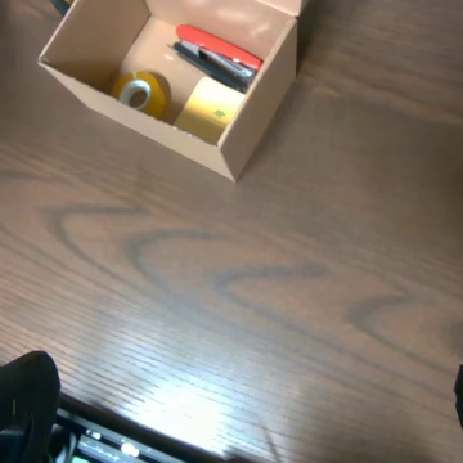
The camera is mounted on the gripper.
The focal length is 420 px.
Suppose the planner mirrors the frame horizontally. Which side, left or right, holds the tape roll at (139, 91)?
right
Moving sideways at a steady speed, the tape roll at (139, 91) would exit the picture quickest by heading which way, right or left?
left
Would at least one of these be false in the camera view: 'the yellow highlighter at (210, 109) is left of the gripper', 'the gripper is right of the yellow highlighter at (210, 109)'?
no
